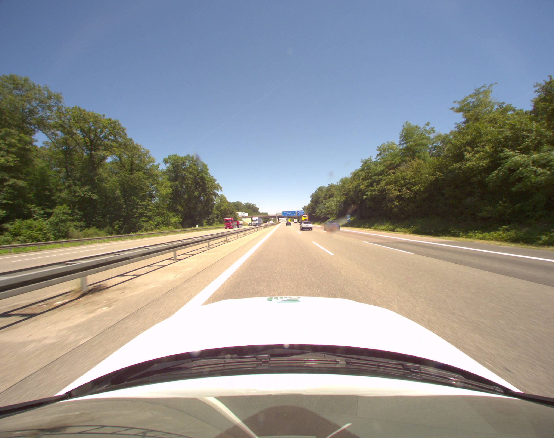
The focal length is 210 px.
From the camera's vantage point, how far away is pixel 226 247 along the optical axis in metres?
12.7

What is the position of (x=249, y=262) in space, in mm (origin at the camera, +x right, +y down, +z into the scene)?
(-1195, 1691, 7902)

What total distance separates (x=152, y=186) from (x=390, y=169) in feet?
205

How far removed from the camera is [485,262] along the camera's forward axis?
7331mm

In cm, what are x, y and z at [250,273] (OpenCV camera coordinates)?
(-91, 168, 629)

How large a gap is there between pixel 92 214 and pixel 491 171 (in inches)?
2525

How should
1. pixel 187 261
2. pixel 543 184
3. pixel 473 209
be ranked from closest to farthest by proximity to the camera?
pixel 187 261 → pixel 543 184 → pixel 473 209

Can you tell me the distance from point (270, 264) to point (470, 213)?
21771 mm

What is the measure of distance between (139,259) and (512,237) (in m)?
20.4

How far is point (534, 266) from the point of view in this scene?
6621 mm

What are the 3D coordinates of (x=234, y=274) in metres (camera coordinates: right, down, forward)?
(-1.40, 1.66, 6.23)

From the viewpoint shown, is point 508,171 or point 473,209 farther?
point 473,209

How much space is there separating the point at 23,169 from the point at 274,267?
53364 mm

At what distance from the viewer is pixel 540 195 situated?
564 inches

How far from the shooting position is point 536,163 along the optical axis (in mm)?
14435

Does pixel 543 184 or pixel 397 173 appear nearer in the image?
pixel 543 184

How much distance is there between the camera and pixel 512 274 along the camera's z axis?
5750 mm

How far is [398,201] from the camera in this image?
1232 inches

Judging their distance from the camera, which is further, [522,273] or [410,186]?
[410,186]

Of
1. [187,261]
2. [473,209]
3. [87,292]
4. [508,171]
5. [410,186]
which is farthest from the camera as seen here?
[410,186]

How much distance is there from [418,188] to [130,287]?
31.7m

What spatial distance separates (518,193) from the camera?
52.2ft

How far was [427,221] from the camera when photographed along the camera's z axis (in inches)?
976
